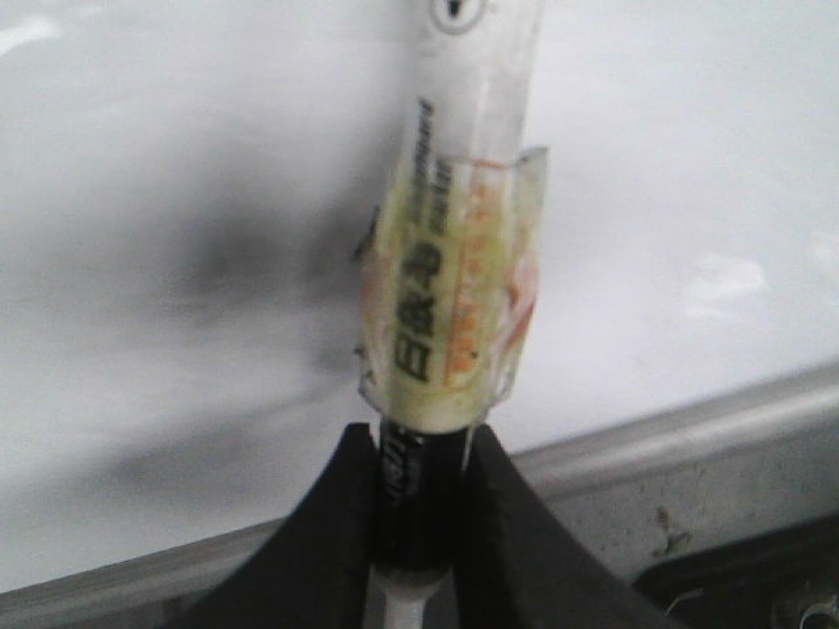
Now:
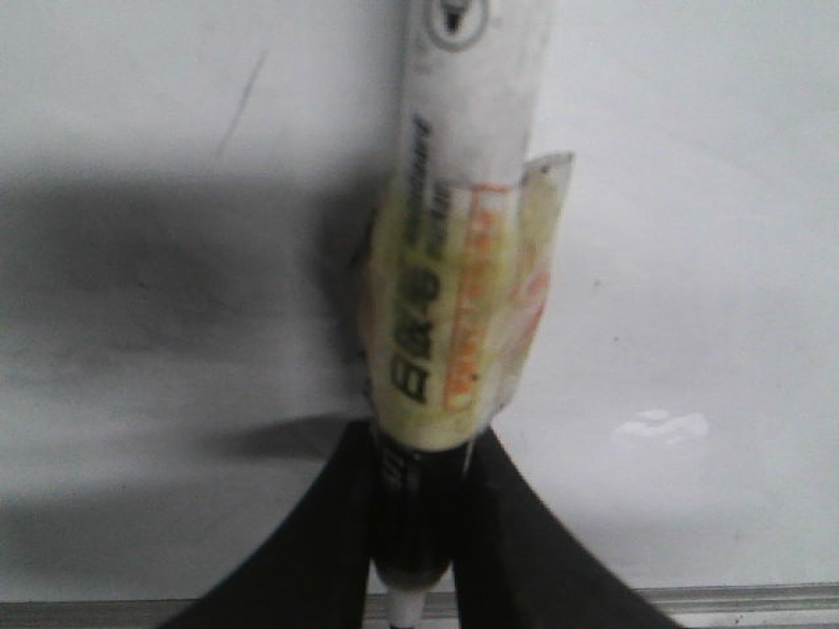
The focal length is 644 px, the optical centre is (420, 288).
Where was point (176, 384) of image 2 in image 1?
[57, 376]
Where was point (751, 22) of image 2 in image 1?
out of view
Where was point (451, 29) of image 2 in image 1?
moved
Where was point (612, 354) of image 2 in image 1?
hidden
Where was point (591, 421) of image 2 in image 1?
hidden
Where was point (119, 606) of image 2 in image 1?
[140, 557]
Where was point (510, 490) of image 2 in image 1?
on the gripper
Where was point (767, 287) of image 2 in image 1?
hidden
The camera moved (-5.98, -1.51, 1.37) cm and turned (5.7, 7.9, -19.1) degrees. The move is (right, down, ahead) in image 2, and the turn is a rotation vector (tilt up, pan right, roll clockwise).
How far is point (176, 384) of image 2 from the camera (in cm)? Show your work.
In image 1: (57, 376)
Lens distortion: small
Without the rotation = (57, 376) rotated by (-5.7, -7.9, 19.1) degrees = (-95, 299)
Parallax in x = -95 - 176 = -271 px
Pixels from centre = -95 - 420 = -515 px
Depth = (focal length * move right - pixels from centre * move ahead) / parallax = (644 * (-5.98) - (-515) * 1.37) / (-271) = (-3851.12 - (-705.55)) / (-271) = -3145.57 / (-271) = 11.6 cm
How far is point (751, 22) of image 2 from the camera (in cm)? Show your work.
In image 1: out of view, so can't triangulate
Depth: about 8.5 cm
